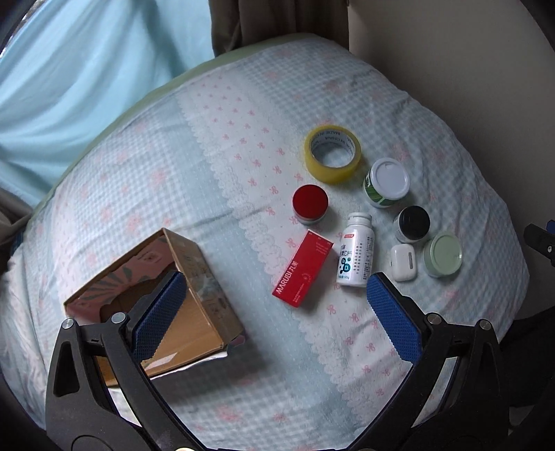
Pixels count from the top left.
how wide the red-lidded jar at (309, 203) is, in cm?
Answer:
I'd say 5.3 cm.
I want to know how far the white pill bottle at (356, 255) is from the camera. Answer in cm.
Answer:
26.8 cm.
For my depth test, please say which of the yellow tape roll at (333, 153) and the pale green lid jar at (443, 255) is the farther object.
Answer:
The yellow tape roll, by depth.
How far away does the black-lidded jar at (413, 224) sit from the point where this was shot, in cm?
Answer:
It's about 26.9 cm away.
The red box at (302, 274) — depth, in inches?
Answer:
Somewhere near 10.7 in.
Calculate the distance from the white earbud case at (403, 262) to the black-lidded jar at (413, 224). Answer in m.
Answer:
0.060 m
